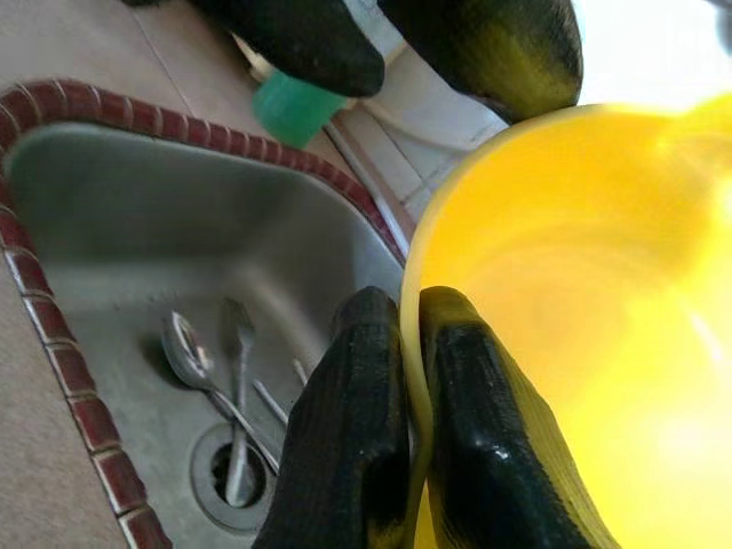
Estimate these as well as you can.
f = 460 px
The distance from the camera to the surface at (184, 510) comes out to 306 mm.
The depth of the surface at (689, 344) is 140 mm.
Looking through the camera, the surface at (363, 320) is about 76 mm away.
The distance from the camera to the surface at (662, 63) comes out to 403 mm.
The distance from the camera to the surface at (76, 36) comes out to 267 mm.
